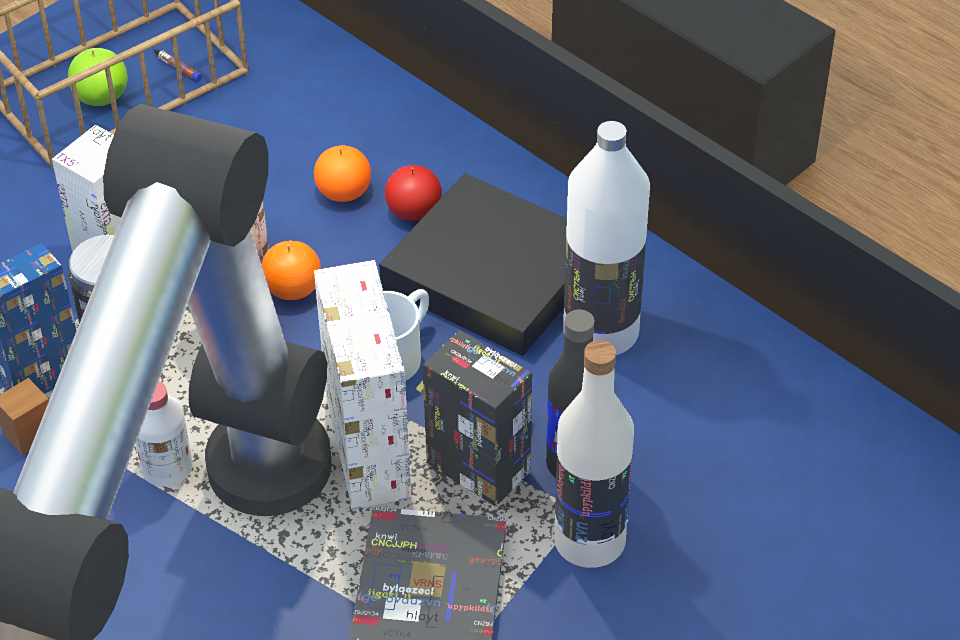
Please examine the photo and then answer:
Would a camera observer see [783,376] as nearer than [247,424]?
No

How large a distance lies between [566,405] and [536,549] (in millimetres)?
161

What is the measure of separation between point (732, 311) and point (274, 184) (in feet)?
1.934

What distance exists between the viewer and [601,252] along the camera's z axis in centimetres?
224.4

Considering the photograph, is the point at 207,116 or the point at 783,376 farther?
the point at 207,116

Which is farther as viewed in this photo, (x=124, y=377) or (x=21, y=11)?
(x=21, y=11)

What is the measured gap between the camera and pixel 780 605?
214.3 centimetres

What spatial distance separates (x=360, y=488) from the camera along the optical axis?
86.80 inches

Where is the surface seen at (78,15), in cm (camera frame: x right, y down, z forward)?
(-52.0, -39.5, 268.7)

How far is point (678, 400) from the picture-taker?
232.8cm

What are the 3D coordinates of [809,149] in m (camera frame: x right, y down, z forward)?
(0.558, -0.289, 3.514)

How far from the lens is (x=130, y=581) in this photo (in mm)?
2169

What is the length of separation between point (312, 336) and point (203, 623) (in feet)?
1.326

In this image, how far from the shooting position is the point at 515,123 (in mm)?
2657

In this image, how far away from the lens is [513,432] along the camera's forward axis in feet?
7.125

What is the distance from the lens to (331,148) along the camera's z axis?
252.2cm

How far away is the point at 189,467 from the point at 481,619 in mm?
377
